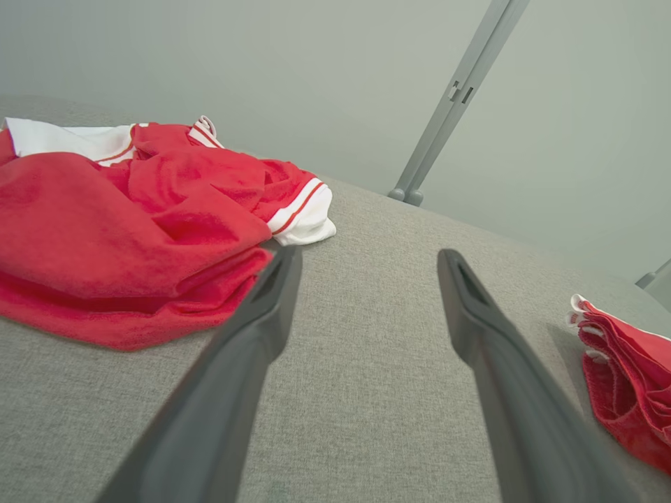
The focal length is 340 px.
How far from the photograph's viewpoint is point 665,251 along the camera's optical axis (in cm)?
96.1

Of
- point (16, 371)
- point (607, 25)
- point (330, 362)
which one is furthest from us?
point (607, 25)

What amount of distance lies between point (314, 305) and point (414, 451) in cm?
11.8

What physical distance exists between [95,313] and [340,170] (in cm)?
60.9

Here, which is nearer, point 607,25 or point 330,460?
point 330,460

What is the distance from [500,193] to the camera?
81.5cm

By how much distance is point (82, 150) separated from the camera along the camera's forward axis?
260mm

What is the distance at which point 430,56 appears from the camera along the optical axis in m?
0.60

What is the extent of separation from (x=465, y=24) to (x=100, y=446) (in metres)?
0.72

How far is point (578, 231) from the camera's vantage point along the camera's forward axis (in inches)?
35.46

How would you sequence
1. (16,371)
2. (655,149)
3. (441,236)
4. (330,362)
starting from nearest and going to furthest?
(16,371), (330,362), (441,236), (655,149)

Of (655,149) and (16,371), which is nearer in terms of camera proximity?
(16,371)

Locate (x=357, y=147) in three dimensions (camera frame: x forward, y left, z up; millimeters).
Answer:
(712, -47, 220)

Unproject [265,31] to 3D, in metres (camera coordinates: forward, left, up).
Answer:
(0.570, 0.119, 0.377)

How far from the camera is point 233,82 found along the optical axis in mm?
623

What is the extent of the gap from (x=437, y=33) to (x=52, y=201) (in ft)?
2.04

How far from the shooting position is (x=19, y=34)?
0.56m

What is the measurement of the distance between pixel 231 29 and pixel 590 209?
3.101 ft

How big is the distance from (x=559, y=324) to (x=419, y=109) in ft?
1.58

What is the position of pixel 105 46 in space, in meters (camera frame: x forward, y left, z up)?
(0.579, 0.396, 0.353)

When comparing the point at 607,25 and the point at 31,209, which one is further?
the point at 607,25

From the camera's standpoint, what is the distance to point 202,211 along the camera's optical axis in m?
0.21

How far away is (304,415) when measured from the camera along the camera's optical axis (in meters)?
0.20
